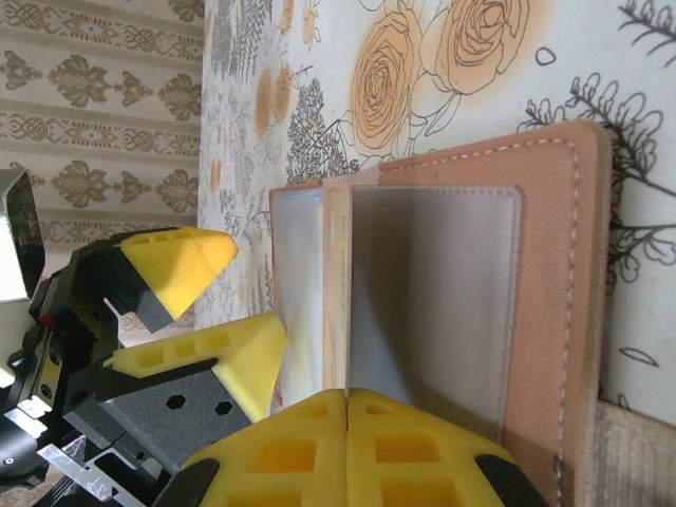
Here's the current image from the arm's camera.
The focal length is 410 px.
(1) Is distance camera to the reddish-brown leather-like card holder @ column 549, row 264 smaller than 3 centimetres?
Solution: No.
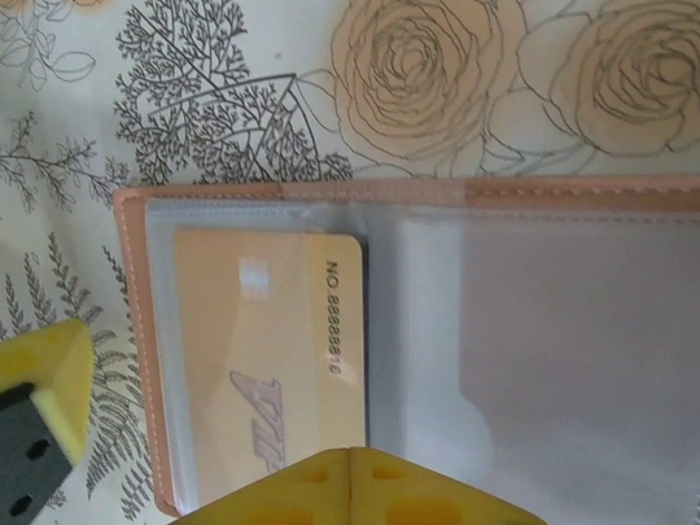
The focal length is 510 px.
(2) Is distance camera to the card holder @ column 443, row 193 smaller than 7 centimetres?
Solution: No.
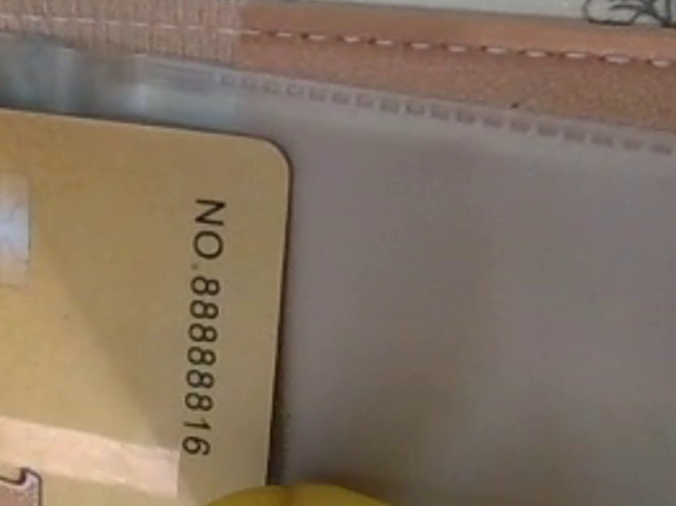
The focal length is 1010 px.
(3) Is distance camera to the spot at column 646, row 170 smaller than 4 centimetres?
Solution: No.
